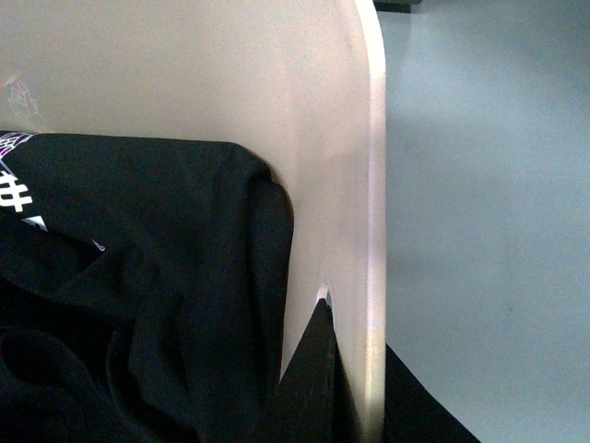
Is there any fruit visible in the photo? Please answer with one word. No
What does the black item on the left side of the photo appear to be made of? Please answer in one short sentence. It appears to be made of soft fabric.
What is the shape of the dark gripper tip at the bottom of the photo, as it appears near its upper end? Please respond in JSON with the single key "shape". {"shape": "pointed"}
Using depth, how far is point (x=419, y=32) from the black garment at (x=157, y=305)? 0.369 meters.
